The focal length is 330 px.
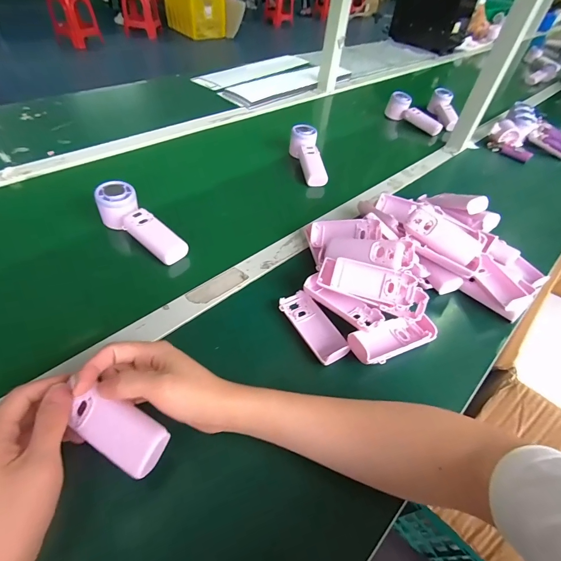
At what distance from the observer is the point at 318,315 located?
0.437 metres

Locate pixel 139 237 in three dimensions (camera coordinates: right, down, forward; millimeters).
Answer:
(-206, -64, 483)

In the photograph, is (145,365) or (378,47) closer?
(145,365)

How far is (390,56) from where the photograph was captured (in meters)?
1.323

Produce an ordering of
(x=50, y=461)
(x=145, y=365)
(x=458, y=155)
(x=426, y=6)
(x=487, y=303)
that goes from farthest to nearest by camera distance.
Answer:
(x=426, y=6), (x=458, y=155), (x=487, y=303), (x=145, y=365), (x=50, y=461)

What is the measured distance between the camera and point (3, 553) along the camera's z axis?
8.67 inches

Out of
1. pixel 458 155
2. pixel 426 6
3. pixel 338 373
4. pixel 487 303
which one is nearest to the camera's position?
pixel 338 373

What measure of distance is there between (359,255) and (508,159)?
0.646m

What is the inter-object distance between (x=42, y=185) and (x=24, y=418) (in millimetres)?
615

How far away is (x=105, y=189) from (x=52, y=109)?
0.472 metres

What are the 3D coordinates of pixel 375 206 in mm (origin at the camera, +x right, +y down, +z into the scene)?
(158, -123, 550)

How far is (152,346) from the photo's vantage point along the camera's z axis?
0.312 metres

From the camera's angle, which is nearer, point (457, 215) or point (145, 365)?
point (145, 365)

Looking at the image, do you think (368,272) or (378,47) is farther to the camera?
(378,47)

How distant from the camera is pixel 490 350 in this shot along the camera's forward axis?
480 mm

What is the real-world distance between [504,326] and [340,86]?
919 millimetres

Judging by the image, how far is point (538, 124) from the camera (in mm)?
874

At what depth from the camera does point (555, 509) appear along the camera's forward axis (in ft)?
0.690

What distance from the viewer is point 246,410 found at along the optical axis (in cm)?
30.5

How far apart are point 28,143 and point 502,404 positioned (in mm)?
916

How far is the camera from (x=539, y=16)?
1902mm

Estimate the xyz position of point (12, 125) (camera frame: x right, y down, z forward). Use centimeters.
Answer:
(-56.0, -32.4, 69.0)

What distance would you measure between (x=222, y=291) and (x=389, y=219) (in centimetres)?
27.5
